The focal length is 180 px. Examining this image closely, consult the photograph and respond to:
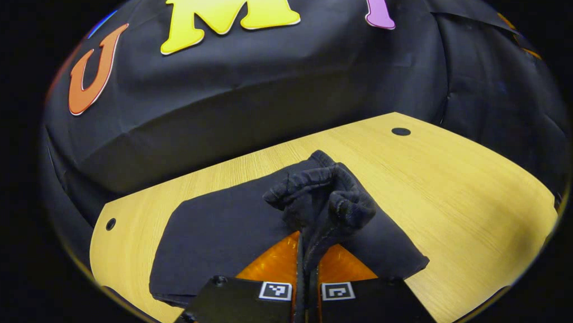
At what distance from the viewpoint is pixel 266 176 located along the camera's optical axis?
1.057 ft

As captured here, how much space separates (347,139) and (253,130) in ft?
0.745

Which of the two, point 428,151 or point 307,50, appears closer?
point 428,151

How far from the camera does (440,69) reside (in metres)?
0.434

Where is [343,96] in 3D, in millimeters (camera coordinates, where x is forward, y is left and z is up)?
(435, -149, 202)

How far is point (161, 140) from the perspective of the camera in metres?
0.362

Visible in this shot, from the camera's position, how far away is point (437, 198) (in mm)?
193

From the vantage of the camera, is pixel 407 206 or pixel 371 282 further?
pixel 407 206

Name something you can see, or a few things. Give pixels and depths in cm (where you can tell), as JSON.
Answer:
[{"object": "jeans", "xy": [322, 196]}, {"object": "wooden table", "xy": [459, 182], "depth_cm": 19.8}]

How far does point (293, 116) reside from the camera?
1.421ft

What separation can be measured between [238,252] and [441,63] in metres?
0.944

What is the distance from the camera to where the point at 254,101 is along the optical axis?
38.4 centimetres

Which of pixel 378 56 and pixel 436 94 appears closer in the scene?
pixel 378 56

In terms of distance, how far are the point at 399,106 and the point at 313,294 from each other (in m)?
0.647

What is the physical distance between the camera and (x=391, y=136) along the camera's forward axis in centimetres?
37.3

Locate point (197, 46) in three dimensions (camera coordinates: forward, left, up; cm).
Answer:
(27.7, 20.9, 28.0)

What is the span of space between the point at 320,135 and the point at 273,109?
142 millimetres

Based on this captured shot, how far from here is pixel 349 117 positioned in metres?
0.482
